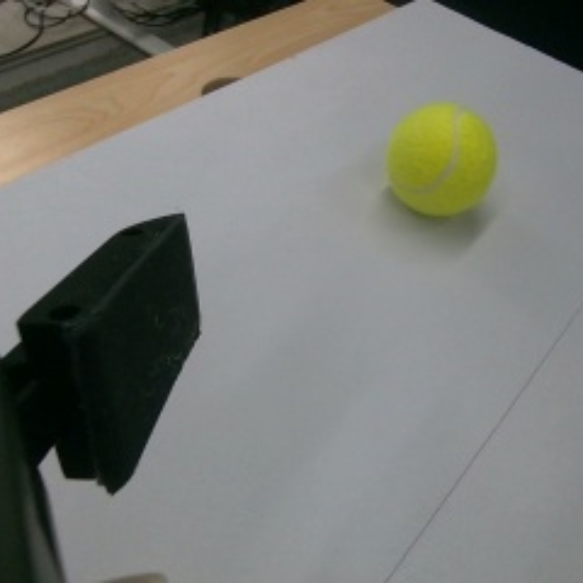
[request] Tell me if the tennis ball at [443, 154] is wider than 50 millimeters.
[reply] yes
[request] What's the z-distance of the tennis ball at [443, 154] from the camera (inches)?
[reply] roughly 11.5 inches
